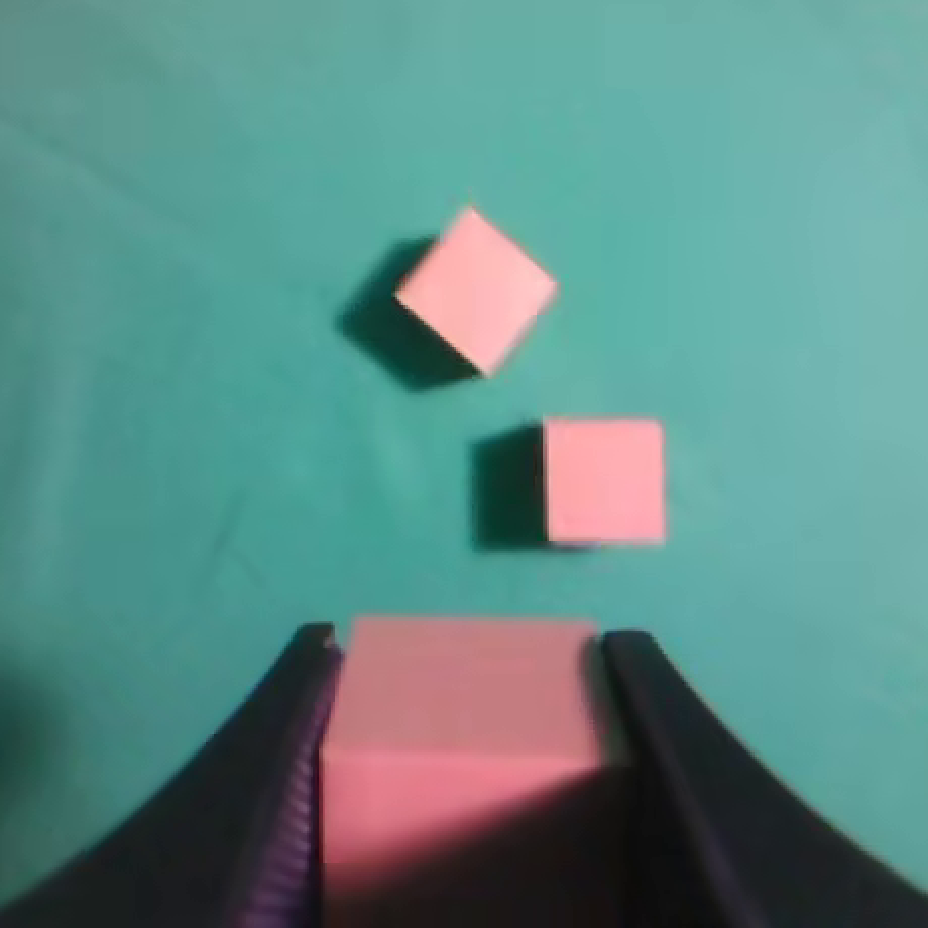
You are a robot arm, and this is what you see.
> Is the pink cube near (604, 465) more than 1.6 cm wide, edge to edge? (yes/no)
Yes
> With the gripper opened to 2 cm, will the pink-topped cube near (479, 291) fit between the fingers? (yes/no)
No
> Estimate the distance from the camera to the pink cube near (604, 465). In centimeters, please. Round it. Digits only.
26
